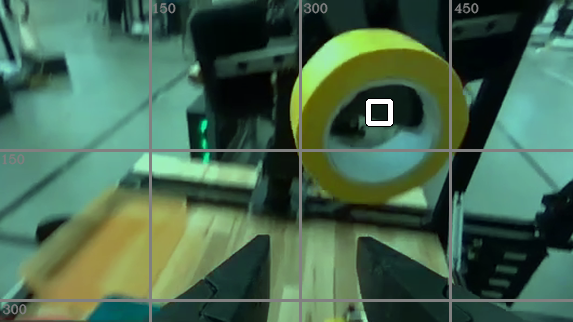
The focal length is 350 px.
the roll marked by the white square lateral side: right
